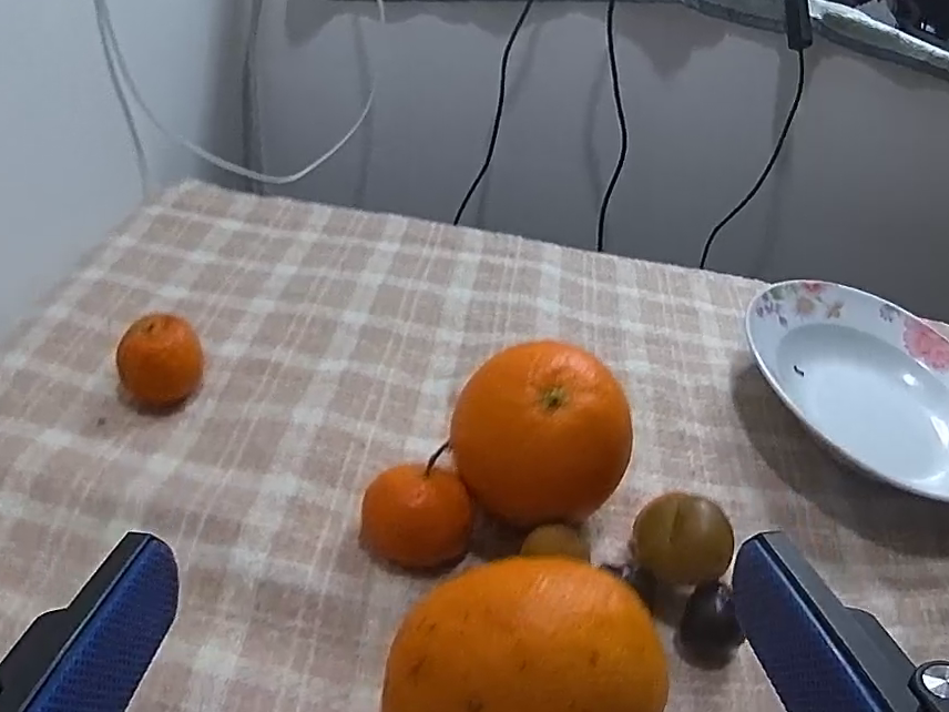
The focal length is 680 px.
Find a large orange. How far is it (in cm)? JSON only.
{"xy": [539, 424], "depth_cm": 20.8}
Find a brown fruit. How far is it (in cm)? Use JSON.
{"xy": [681, 538], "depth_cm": 20.7}
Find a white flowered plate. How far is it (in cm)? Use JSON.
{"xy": [878, 383], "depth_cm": 34.6}
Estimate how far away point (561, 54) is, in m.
0.53
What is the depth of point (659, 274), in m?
0.42
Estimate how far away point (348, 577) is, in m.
0.22
